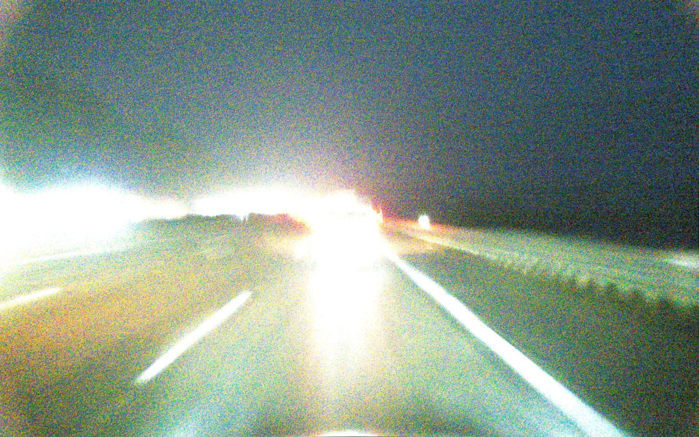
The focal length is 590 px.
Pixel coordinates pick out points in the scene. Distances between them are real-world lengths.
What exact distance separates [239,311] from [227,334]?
1926 mm

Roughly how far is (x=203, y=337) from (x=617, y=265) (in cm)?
822

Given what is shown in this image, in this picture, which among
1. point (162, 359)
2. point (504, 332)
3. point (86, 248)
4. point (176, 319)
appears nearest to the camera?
point (162, 359)

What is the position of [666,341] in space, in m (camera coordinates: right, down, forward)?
(4.13, 1.59, 7.80)

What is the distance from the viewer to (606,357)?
6.72 meters

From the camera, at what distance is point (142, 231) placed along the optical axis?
3184 centimetres

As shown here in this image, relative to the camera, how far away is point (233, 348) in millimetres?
6792

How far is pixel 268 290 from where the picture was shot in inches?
474

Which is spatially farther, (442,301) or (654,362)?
(442,301)

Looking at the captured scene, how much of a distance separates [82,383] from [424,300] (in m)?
6.62

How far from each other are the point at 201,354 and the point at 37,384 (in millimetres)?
1693

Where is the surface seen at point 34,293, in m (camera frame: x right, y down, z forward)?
(-6.10, 1.42, 11.17)

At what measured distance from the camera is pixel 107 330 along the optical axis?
791cm

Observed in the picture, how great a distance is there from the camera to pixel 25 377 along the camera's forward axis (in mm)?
5611

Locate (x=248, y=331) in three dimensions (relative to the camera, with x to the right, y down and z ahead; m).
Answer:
(-1.41, 1.47, 7.79)

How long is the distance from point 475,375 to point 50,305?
23.8ft

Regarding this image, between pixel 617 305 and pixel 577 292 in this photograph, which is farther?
pixel 577 292

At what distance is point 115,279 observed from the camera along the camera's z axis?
13.3m

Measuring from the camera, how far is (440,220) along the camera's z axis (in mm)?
38571

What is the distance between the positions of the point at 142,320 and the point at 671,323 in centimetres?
800

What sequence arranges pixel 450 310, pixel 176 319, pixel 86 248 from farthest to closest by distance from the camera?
pixel 86 248, pixel 450 310, pixel 176 319

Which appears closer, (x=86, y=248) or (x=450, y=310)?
(x=450, y=310)

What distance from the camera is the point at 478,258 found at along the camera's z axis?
875 inches
